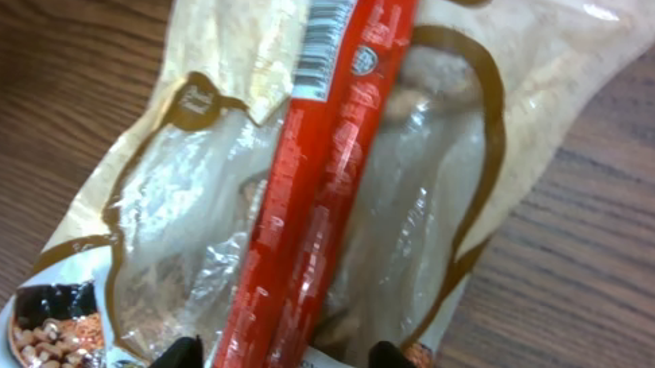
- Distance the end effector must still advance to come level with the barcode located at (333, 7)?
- Approximately 64 mm.
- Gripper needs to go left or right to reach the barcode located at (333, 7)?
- Right.
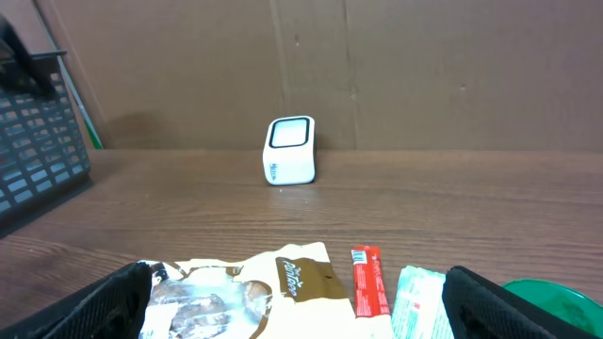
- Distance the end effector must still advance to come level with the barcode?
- Approximately 205 mm.
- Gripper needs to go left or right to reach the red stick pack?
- Right.
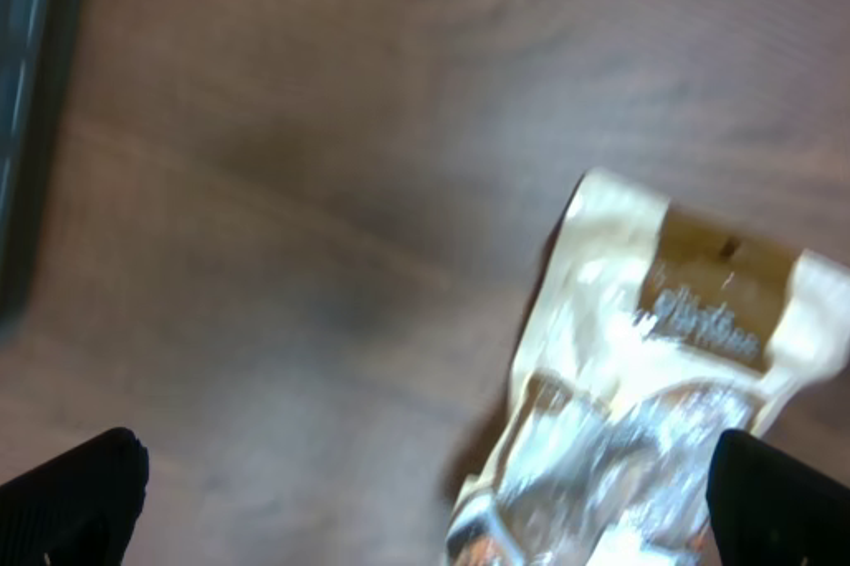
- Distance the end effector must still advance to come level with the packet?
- Approximately 145 mm.
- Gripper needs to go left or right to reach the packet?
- Right.
